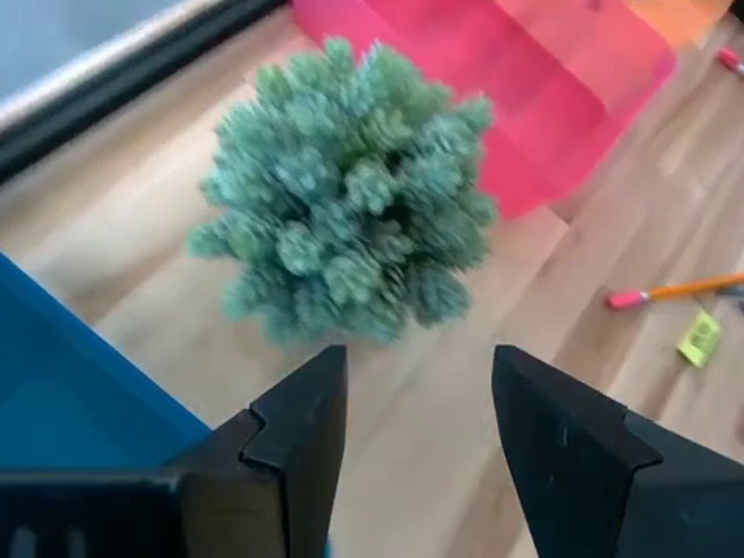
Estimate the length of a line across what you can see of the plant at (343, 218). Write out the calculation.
Real span ~ 12.4 cm
Endpoints: (318, 335), (382, 46)
Span in pixels = sqrt((382 - 318)**2 + (335 - 46)**2) = 296 px
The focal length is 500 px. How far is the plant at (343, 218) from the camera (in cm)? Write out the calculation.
Depth = focal length * real span / span in pixels = 500 * 12.4 / 296 = 20.9 cm
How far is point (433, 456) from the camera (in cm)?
30.2
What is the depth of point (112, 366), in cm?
26.2
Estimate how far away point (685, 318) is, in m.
0.39
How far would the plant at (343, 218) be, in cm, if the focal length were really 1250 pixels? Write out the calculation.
Depth = focal length * real span / span in pixels = 1250 * 12.4 / 296 = 52.4 cm
